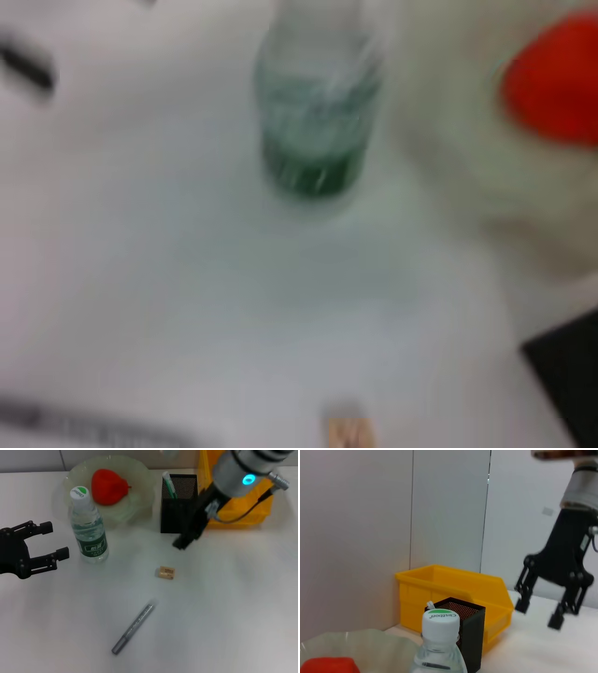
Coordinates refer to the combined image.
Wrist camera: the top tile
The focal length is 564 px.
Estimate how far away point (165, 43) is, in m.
0.416
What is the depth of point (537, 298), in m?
0.341
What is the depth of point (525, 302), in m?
0.340
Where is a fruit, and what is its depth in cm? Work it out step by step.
Pixel: (556, 79)
Edges: (549, 28), (549, 137)
Apparent span = 137 - 28 = 109 px
True span ~ 6.8 cm
Distance from the camera = focal length * true span / apparent span = 564 * 6.8 / 109 = 35.2 cm
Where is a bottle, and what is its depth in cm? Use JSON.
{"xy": [318, 122], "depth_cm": 25.3}
